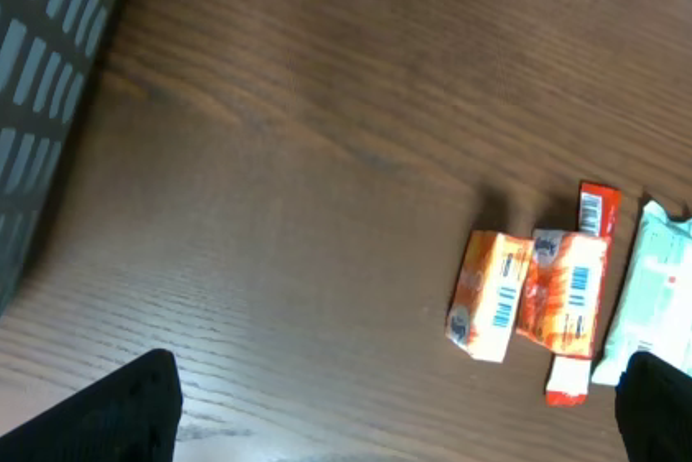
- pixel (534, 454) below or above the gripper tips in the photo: below
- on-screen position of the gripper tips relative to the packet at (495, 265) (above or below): below
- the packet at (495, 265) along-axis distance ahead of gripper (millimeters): 192
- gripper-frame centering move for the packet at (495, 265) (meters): right: 0.059; down: 0.105
